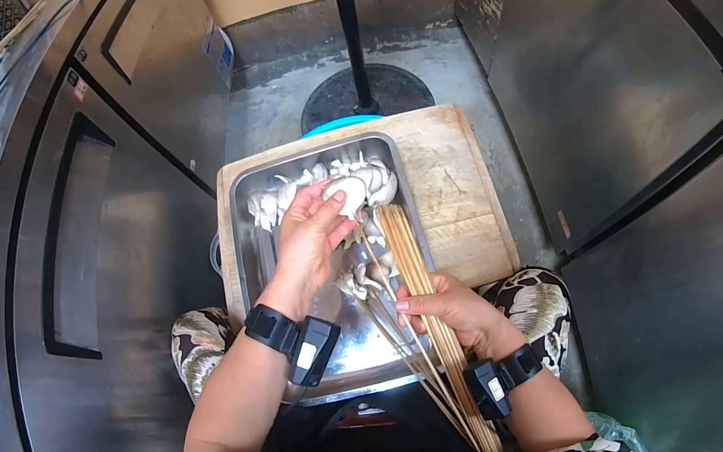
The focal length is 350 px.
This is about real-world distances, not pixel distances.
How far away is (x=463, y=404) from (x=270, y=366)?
0.22 meters

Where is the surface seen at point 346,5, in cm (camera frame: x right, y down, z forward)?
(-5.1, -48.5, 65.9)

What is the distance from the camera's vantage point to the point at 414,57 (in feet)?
3.80

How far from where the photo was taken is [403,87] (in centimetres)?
107.0

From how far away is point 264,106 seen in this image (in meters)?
1.17

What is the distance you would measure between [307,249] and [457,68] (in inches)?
41.70

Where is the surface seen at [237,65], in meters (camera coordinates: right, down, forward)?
(-0.475, -0.582, 1.133)

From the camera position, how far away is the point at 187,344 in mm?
431

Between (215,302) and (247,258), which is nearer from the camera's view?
(247,258)

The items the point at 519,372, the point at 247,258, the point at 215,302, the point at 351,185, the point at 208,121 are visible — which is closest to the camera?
the point at 519,372

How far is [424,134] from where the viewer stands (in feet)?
1.99

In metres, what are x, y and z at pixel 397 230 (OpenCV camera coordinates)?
(0.041, 0.006, 0.404)

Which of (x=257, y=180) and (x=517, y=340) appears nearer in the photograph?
(x=517, y=340)

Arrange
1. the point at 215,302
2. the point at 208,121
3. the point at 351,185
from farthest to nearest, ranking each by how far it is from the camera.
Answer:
1. the point at 208,121
2. the point at 215,302
3. the point at 351,185

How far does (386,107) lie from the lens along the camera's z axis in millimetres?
1035

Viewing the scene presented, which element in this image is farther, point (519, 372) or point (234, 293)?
point (234, 293)

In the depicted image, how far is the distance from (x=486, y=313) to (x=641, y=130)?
1.112 feet

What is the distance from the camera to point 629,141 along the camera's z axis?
0.39 m

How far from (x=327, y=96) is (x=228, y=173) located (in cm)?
56.1

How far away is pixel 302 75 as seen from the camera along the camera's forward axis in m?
1.19

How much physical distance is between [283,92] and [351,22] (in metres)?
0.53

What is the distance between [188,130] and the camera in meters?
0.71

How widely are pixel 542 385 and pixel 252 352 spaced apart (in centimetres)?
30.4
